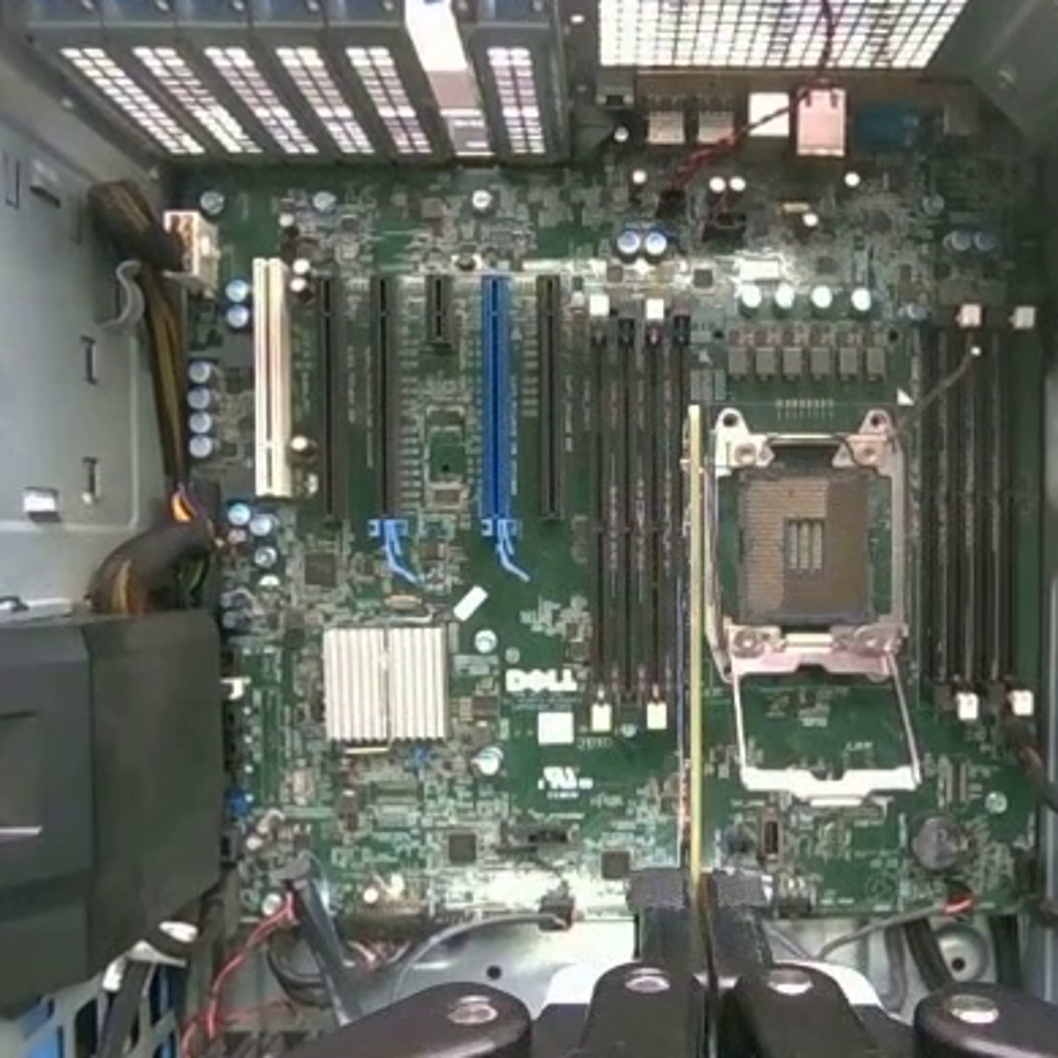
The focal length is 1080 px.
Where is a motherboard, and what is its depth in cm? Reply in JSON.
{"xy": [523, 684], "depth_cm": 40.6}
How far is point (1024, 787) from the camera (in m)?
0.414
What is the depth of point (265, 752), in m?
0.405
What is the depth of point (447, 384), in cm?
40.2
